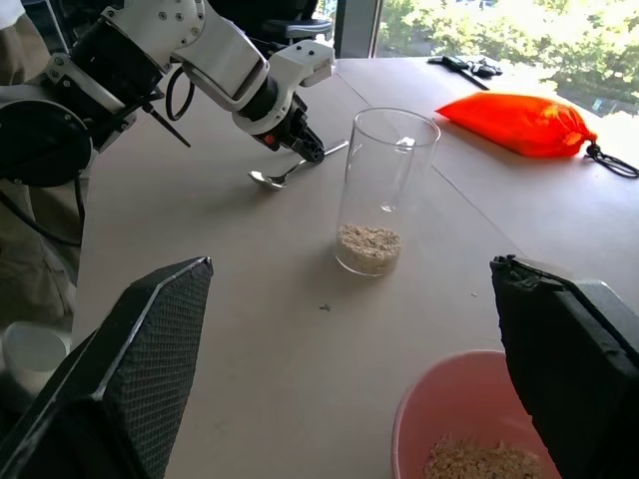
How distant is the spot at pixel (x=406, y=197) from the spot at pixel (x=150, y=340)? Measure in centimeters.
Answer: 26.9 cm
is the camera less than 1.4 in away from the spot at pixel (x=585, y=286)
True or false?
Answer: false
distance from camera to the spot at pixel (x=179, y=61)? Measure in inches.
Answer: 12.7 in
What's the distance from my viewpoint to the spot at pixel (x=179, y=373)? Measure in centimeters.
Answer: 7.9 cm
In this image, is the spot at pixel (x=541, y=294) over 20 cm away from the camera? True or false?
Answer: false
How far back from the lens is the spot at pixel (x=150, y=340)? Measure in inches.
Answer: 2.7 in
